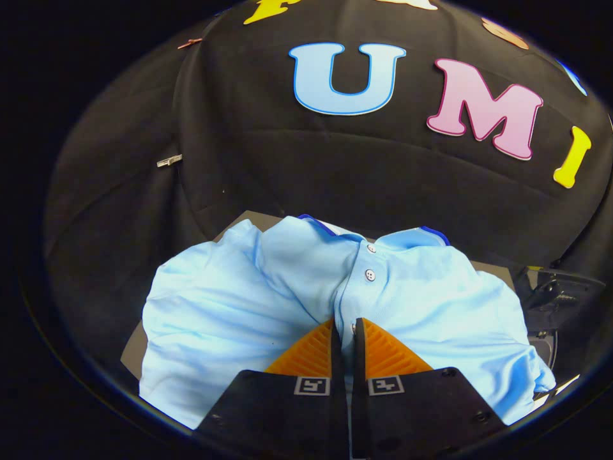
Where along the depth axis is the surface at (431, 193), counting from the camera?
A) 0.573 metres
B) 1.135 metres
A
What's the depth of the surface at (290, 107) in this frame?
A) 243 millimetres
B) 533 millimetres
B
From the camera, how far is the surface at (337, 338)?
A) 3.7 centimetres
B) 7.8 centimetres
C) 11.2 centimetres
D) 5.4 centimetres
C
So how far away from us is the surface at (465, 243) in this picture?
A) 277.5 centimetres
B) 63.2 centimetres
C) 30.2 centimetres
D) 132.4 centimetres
B
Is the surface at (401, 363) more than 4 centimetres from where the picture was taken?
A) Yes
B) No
A
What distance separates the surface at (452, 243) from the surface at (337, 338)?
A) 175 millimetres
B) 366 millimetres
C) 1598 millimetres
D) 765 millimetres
D
